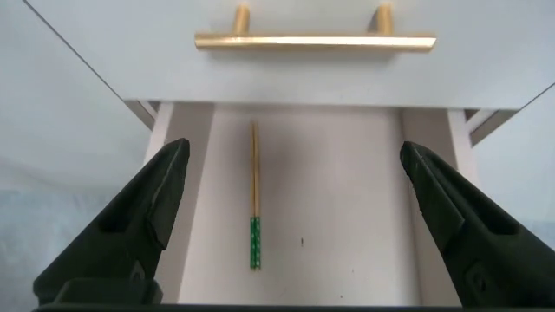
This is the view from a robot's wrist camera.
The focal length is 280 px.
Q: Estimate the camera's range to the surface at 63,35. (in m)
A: 0.227m
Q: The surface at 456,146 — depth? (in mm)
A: 307mm
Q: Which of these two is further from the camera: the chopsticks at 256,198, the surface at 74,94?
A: The chopsticks at 256,198
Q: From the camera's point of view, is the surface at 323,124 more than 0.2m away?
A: Yes
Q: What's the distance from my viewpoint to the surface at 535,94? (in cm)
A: 27.7cm
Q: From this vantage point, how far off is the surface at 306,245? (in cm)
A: 40.9cm
